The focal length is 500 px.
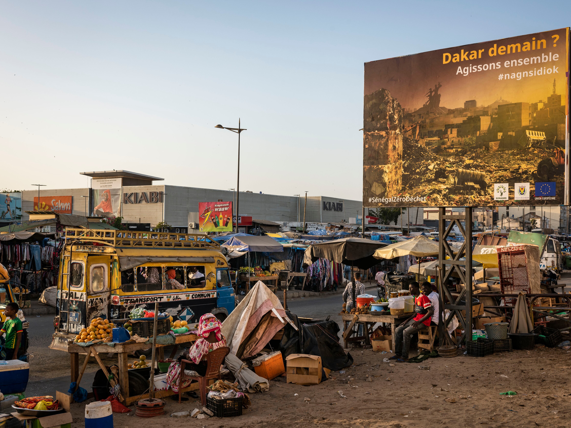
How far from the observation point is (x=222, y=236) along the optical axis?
27.1 meters

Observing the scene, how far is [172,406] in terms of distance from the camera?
800cm

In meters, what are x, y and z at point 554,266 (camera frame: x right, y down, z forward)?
(19.99, 3.92, 36.67)

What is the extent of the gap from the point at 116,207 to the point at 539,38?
188 ft

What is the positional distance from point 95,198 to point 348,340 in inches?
2233

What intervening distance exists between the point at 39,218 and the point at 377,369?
41535 millimetres

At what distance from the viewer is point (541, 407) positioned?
699cm

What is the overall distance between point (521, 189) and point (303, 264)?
1763 cm

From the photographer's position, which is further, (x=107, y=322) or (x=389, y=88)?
(x=389, y=88)

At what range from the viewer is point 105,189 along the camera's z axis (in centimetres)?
6254

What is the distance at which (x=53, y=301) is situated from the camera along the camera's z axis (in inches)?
658

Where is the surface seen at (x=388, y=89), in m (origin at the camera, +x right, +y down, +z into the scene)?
(2.49, -3.02, 12.03)

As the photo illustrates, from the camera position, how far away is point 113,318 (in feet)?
34.7

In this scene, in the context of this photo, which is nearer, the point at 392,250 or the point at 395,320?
the point at 395,320

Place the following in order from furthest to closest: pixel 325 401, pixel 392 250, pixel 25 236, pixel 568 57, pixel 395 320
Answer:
pixel 25 236 → pixel 392 250 → pixel 395 320 → pixel 568 57 → pixel 325 401

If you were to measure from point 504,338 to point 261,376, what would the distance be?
5.75 m

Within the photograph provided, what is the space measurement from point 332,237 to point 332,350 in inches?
953

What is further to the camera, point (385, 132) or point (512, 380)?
point (385, 132)

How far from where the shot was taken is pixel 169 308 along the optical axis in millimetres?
11553

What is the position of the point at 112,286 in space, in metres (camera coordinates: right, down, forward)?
(-3.69, 1.55, 10.74)

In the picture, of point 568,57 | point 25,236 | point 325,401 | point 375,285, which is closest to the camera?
point 325,401

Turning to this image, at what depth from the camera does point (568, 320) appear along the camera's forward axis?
12190mm

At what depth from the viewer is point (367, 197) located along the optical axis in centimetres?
1245
